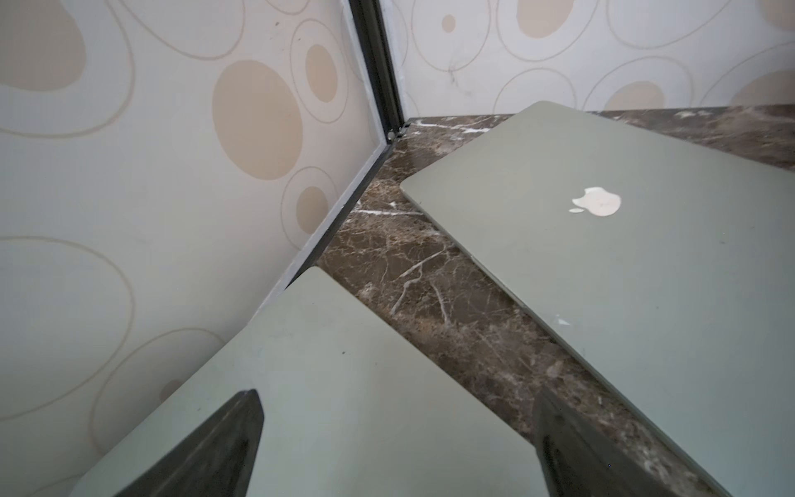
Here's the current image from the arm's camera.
**How much approach distance remains between the fingertips and the silver laptop near column 336, row 387 in m? Format: JSON**
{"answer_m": 0.061}

**Work out how far left or right the silver laptop near column 336, row 387 is from the claw. In m, please. Format: JSON Use signs: + is right.**
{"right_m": -0.037}

